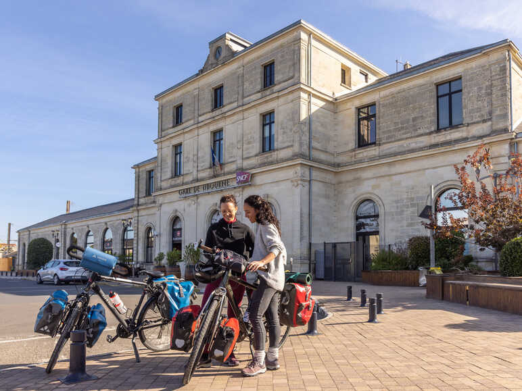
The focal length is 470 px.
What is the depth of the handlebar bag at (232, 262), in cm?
463.7
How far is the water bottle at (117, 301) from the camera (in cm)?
550.0
